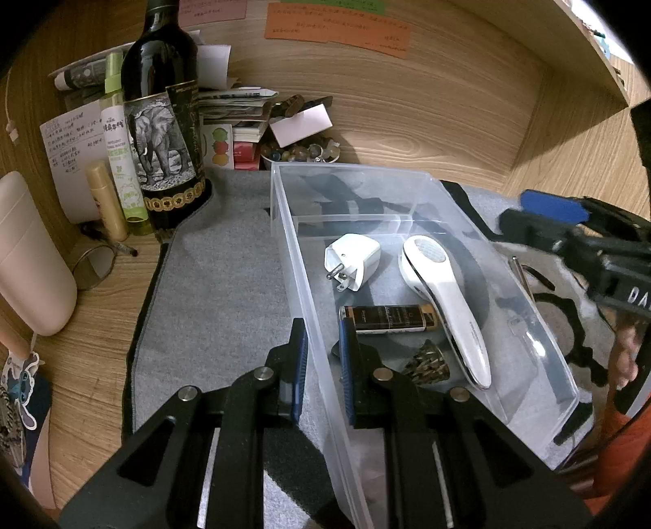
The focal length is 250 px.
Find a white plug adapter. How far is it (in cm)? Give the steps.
Pixel: (354, 261)
Opposite edges: (330, 278), (376, 240)
Apparent span = sqrt((376 - 330)^2 + (278 - 240)^2) = 60 px
Real span ≈ 4.8 cm
Depth = focal length * real span / apparent span = 250 * 4.8 / 60 = 20.0 cm
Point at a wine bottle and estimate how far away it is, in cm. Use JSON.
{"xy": [163, 122], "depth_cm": 14.0}
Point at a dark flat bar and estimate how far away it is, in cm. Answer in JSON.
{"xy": [387, 320], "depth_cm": 18.1}
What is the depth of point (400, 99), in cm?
32.2
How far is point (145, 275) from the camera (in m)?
0.203
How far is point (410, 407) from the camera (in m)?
0.060
